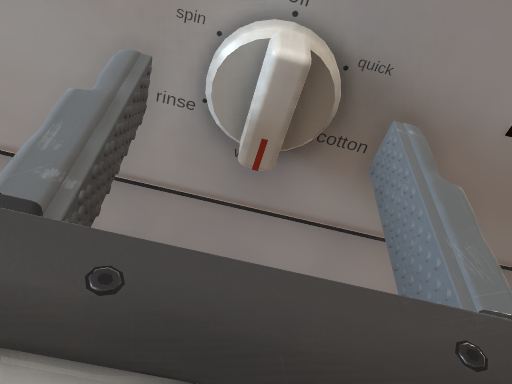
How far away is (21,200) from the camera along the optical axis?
0.078 metres

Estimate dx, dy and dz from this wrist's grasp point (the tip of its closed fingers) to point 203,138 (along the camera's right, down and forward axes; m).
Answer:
(-0.024, 0.004, 0.032)

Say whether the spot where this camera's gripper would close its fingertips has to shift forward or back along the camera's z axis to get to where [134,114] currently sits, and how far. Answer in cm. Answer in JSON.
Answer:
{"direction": "back", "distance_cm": 2.3}

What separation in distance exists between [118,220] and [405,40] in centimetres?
14.2

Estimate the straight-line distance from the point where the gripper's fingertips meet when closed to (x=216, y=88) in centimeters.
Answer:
2.1

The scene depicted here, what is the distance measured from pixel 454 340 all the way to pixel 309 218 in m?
0.140

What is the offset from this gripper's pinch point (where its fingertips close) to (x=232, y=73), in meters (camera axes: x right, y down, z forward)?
(-0.011, -0.014, 0.003)

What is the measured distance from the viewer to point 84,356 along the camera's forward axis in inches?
2.02

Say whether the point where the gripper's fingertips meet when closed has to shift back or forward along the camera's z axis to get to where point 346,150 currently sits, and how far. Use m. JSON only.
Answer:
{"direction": "forward", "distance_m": 0.032}

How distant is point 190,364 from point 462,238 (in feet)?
0.254

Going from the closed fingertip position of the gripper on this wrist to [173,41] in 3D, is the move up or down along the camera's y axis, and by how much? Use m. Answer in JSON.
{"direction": "up", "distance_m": 0.026}

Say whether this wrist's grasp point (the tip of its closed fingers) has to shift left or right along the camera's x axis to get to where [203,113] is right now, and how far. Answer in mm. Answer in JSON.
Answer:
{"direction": "left", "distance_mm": 23}

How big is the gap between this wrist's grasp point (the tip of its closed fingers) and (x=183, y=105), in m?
0.039

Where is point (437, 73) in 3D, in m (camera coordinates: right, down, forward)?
(0.062, -0.040, 0.162)

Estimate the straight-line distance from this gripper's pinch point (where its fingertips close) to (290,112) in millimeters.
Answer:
8

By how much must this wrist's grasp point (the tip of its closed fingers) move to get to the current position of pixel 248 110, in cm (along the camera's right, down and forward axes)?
(-0.6, -0.4, 1.1)

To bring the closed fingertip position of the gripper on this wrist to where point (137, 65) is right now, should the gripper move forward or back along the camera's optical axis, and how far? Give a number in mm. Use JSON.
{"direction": "back", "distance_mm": 18}

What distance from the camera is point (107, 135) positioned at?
0.105 meters

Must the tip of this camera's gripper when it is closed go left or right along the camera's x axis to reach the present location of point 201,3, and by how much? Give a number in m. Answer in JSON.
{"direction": "left", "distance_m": 0.021}

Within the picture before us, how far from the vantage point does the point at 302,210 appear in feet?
0.665
